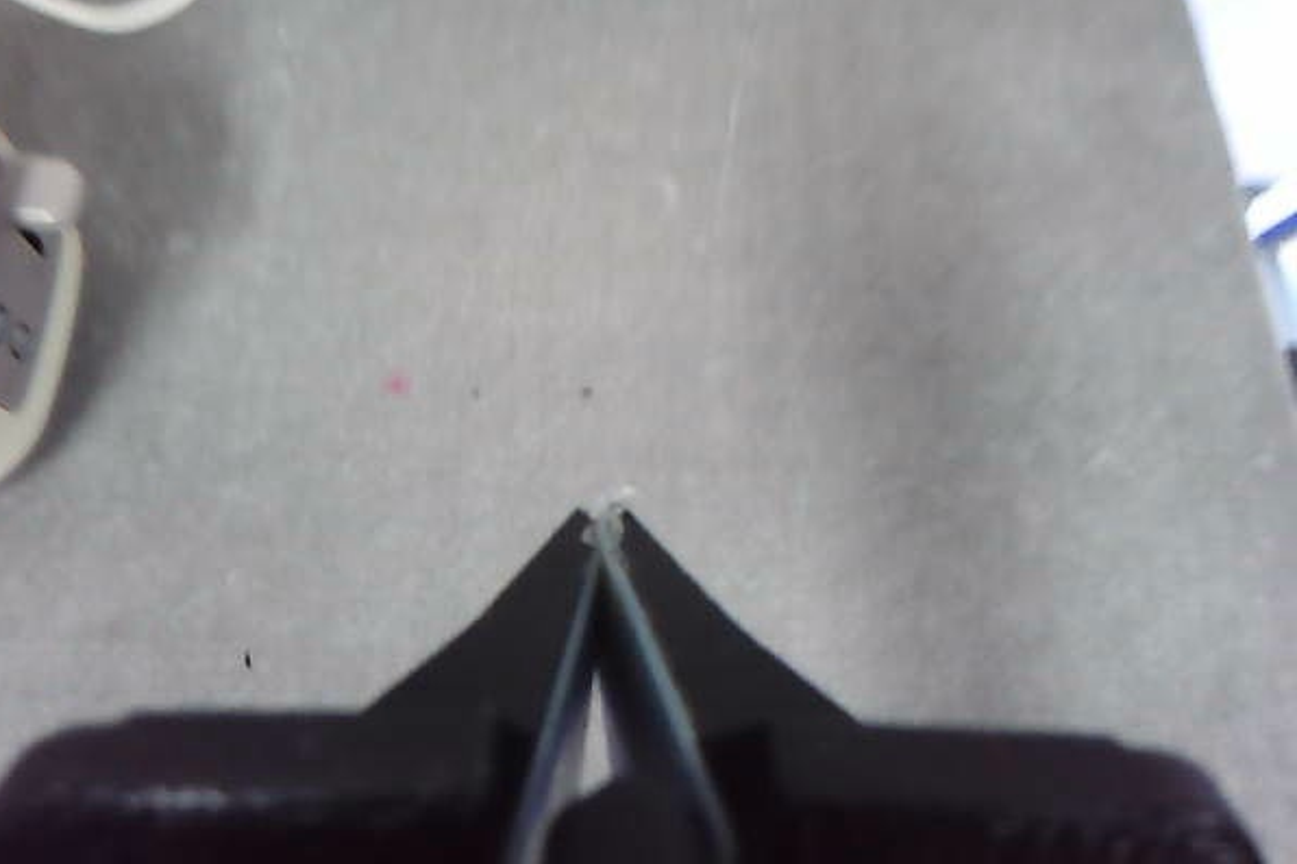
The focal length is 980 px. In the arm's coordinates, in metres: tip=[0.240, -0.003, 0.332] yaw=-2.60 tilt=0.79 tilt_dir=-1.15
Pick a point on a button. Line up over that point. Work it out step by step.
Button: at (40, 186)
Spot straight below the gripper: (523, 688)
Error right in the picture ≈ -0.177 m
Error up in the picture ≈ 0.152 m
Picture right, in the arm's axes = (cos(yaw), sin(yaw)) = (cos(-2.60), sin(-2.60)) = (-0.857, -0.516)
Picture up, in the arm's axes = (-sin(yaw), cos(yaw)) = (0.516, -0.857)
Move = error right × picture right + error up × picture up = -0.177 × (-0.857, -0.516) + 0.152 × (0.516, -0.857) = (0.230, -0.039) m
Target = tip + move = (0.240, -0.003) + (0.230, -0.039) = (0.470, -0.042) m
Length of the move = √(0.230² + (-0.039)²) = 0.233 m
Lined up already (within 0.02 m)? 0.233 ≥ 0.02, so no
